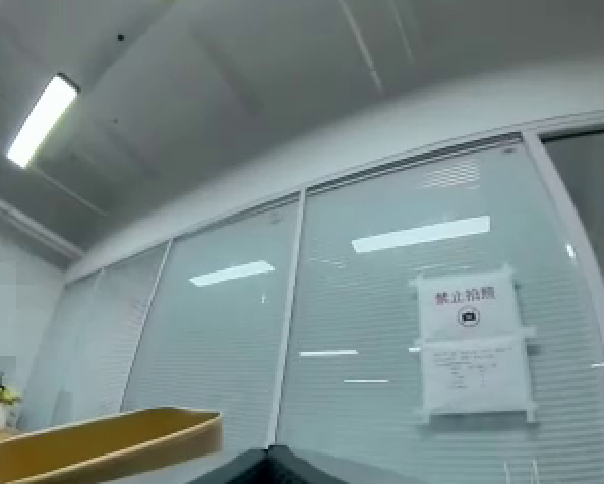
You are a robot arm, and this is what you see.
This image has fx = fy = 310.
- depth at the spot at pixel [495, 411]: 728 mm
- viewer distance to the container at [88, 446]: 180 mm
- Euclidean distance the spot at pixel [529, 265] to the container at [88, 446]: 1200 mm
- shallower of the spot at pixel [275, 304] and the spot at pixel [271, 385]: the spot at pixel [271, 385]
